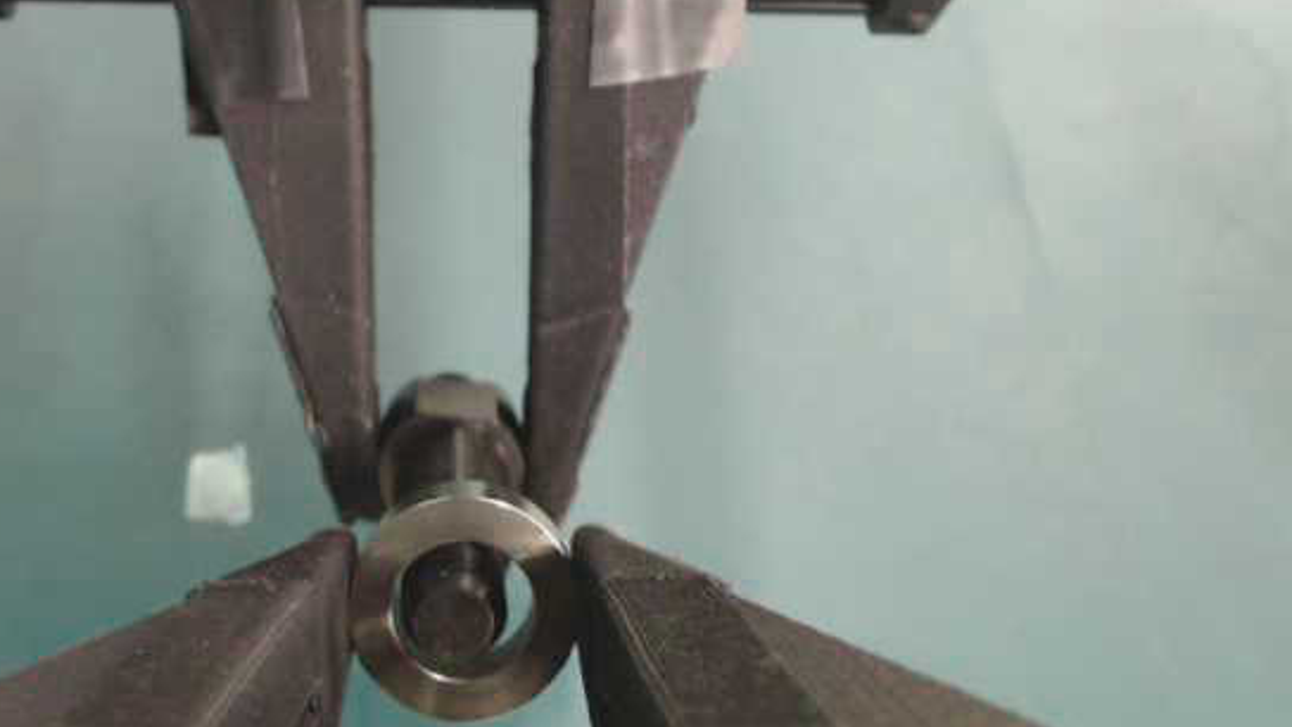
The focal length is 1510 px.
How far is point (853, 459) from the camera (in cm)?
30.5
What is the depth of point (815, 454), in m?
0.303
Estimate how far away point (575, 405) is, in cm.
15.0
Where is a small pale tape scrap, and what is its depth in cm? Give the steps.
Pixel: (217, 488)
Endpoints: (184, 485), (252, 485)
Size in the image = 252 - 184 = 68 px
Actual size ≈ 1.2 cm
Distance from the camera = focal length * actual size / size in the image = 1510 * 1.2 / 68 = 26.6 cm
